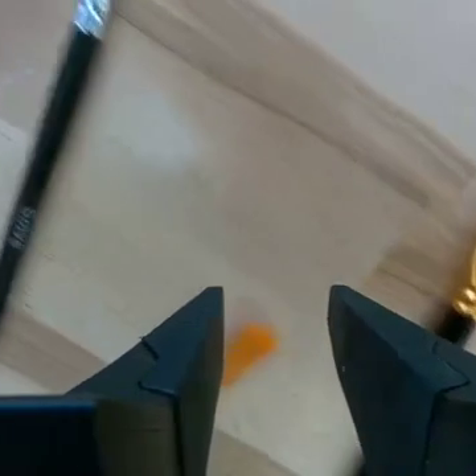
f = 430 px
Input: Which side of the silver ferrule do I nudge, right or left, so it ends up farther from the middle of the image?
Output: right
Input: Suppose the picture is rotated 180 degrees. Which side of the gripper would the silver ferrule then be on, left or right?
Output: right
